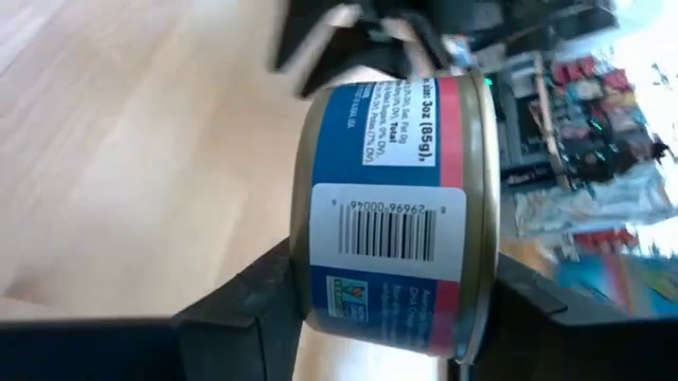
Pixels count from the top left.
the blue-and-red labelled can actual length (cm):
7
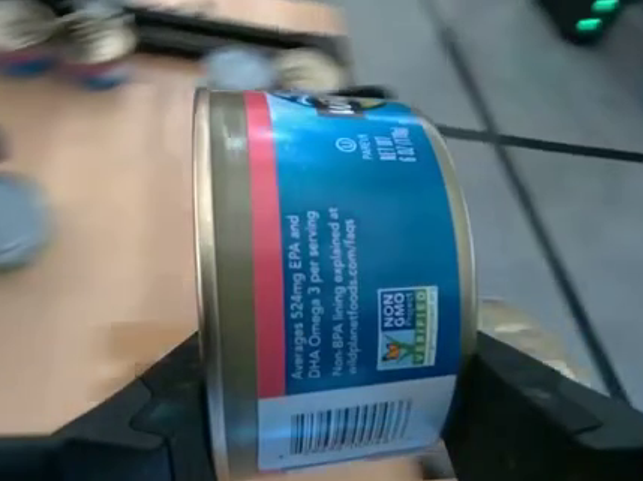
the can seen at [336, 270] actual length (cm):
7
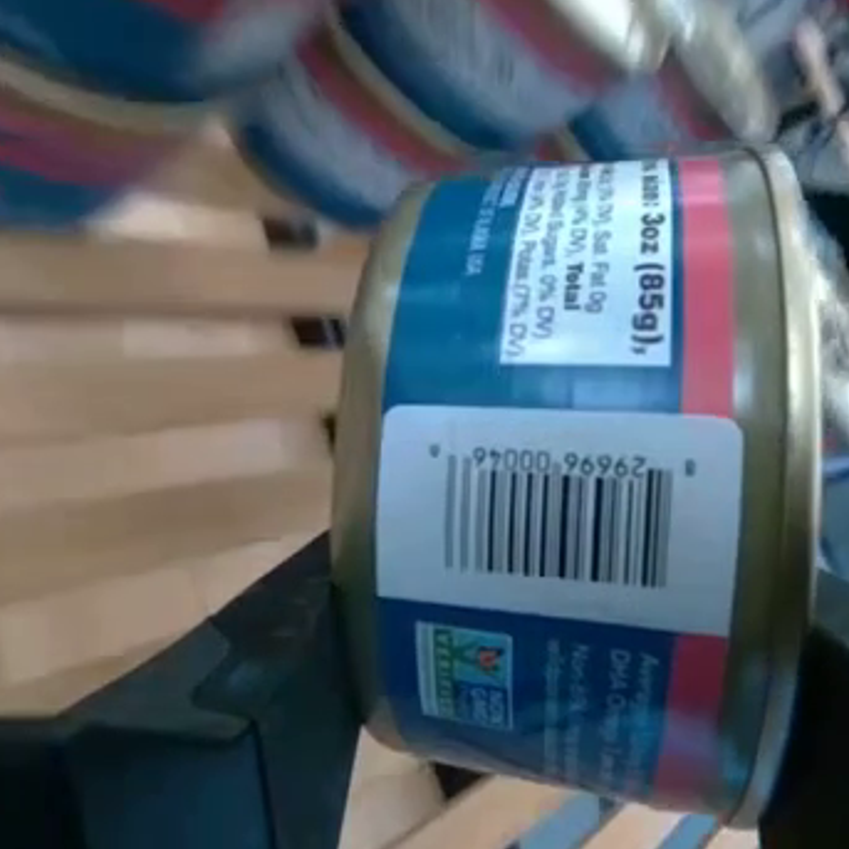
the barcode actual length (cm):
2
